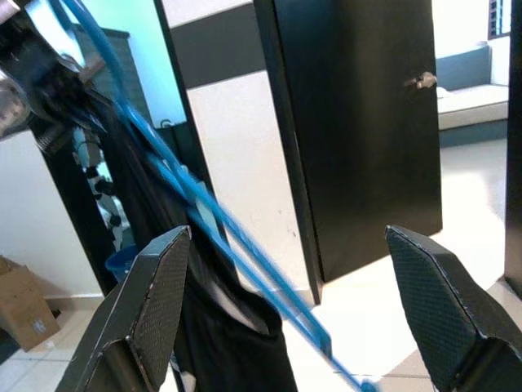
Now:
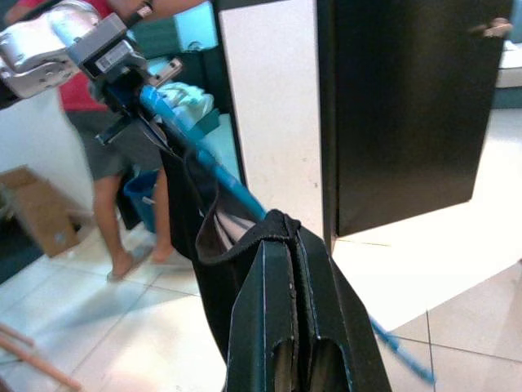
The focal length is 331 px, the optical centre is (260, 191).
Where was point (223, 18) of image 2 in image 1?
[188, 96]
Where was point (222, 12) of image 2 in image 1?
[187, 91]
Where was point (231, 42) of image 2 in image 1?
[198, 116]
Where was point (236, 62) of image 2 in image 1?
[205, 132]
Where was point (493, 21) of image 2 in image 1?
[422, 75]
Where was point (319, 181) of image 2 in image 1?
[296, 231]
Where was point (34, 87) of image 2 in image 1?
moved
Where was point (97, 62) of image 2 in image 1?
moved
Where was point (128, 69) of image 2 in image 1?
moved
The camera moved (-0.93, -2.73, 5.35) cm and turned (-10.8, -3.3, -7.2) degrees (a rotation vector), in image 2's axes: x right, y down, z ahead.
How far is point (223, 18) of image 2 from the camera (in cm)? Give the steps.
Same point in image 1: (188, 96)
Lens distortion: small
With the camera's turn undone = (188, 96) rotated by (10.8, 3.3, 7.2) degrees = (220, 17)
Shift in x = 220 - 223 = -3 px, too small to triangulate
Estimated depth ≈ 107.2 cm
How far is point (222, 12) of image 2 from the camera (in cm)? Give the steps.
Same point in image 1: (187, 91)
Lens distortion: small
With the camera's turn undone = (187, 91) rotated by (10.8, 3.3, 7.2) degrees = (220, 11)
Shift in x = 220 - 222 = -2 px, too small to triangulate
Estimated depth ≈ 106.3 cm
